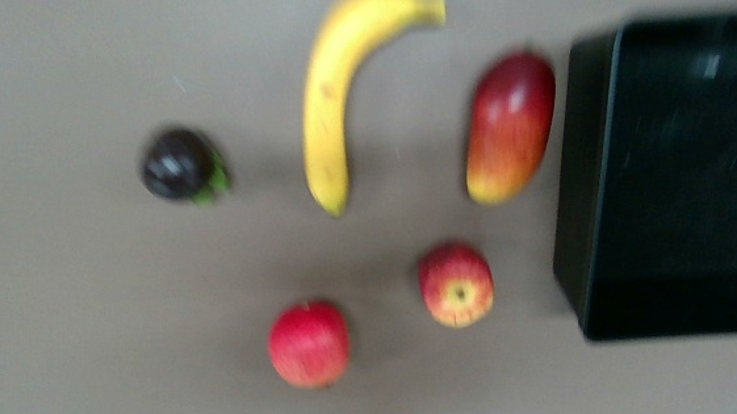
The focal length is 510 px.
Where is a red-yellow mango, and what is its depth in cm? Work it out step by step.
Pixel: (509, 126)
Edges: (502, 201), (518, 51)
Size in pixels = √((518 - 502)² + (201 - 51)²) = 151 px
Real size ≈ 11.6 cm
Distance = focal length · real size / size in pixels = 510 · 11.6 / 151 = 39.2 cm
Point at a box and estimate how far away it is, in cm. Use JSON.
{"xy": [671, 183], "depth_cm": 45.4}
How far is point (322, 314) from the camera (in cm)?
46.8
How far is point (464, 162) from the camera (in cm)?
45.0
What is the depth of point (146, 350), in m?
0.534
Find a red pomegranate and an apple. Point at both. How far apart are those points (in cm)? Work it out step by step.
Red pomegranate: pixel (310, 342), depth ≈ 45.2 cm
Apple: pixel (456, 283), depth ≈ 43.4 cm
Difference across the image ≈ 13.6 cm
Depth difference = 45.2 - 43.4 = 1.8 cm
Straight-line distance = √(difference across the image² + depth difference²) = √(13.6² + 1.8²) = 13.7 cm
